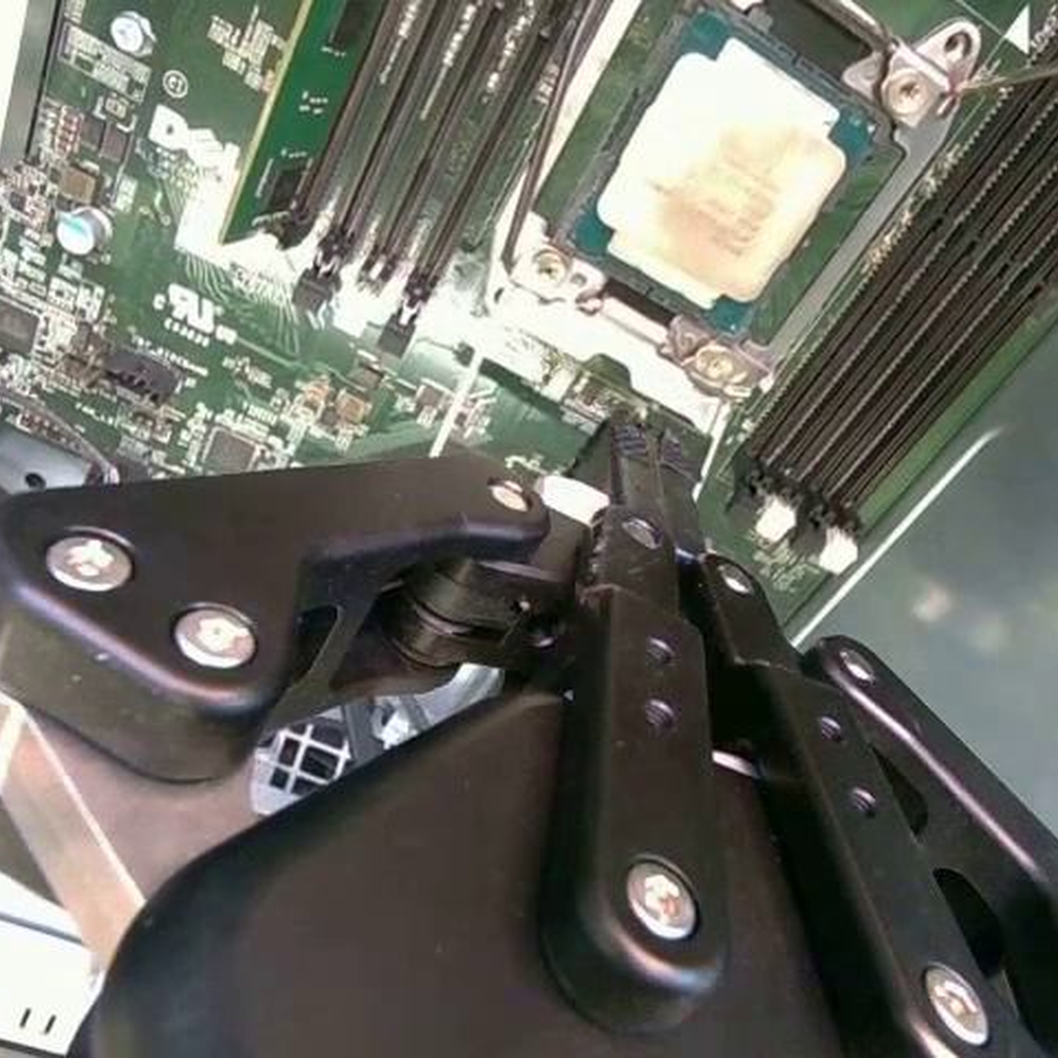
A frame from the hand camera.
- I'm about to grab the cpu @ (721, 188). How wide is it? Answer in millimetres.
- 44 millimetres, roughly.
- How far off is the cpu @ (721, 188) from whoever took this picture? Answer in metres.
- It's 0.187 metres away.
